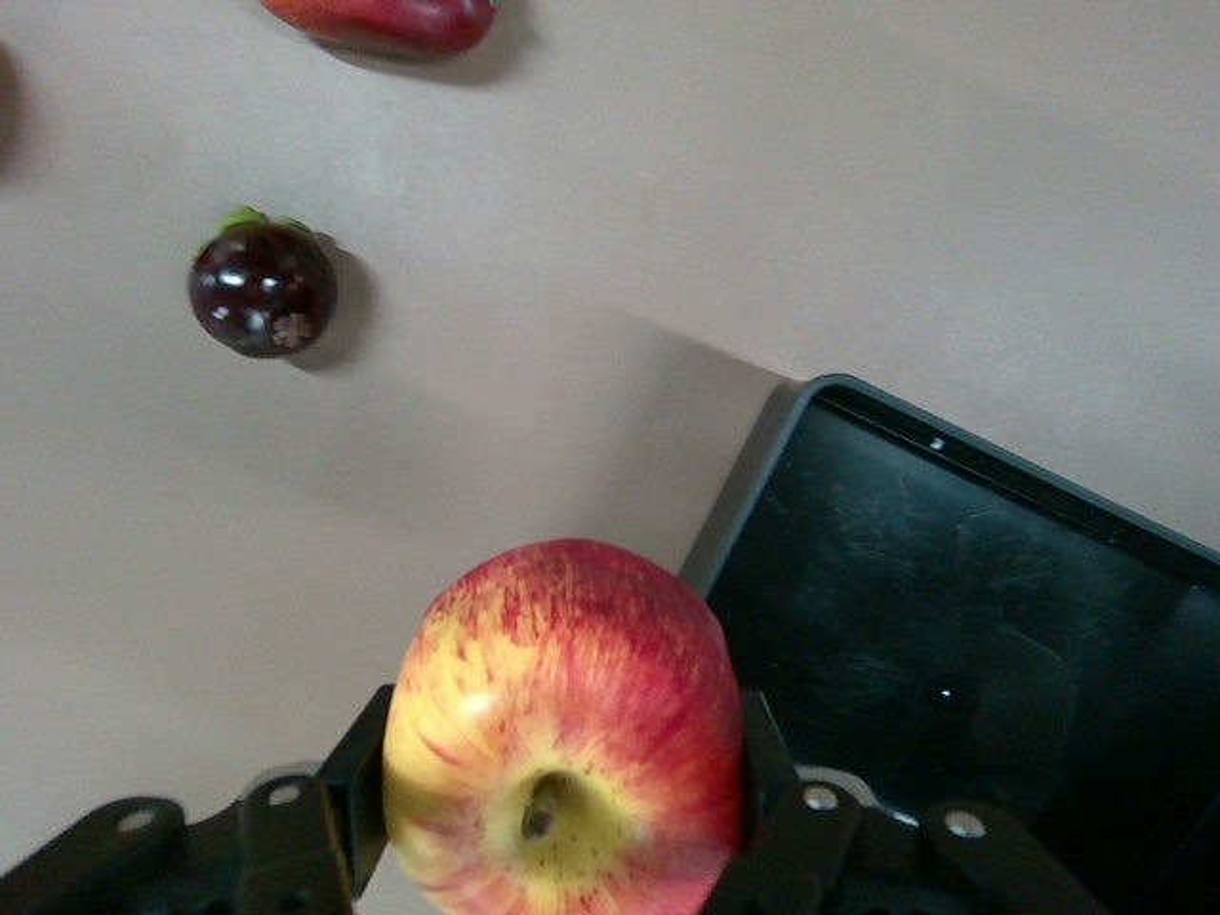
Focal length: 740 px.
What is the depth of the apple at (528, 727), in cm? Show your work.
Actual size: about 6.2 cm
Opposite edges: (387, 727), (740, 727)
Apparent size = 740 - 387 = 353 px
Depth = focal length * actual size / apparent size = 740 * 6.2 / 353 = 13.0 cm
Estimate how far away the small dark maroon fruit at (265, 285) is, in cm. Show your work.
Actual size: about 6.1 cm
Opposite edges: (227, 343), (304, 228)
Apparent size = sqrt((304 - 227)^2 + (343 - 228)^2) = 138 px
Depth = focal length * actual size / apparent size = 740 * 6.1 / 138 = 32.7 cm
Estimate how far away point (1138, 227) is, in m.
0.330
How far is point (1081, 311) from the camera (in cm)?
33.9
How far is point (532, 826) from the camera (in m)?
0.130
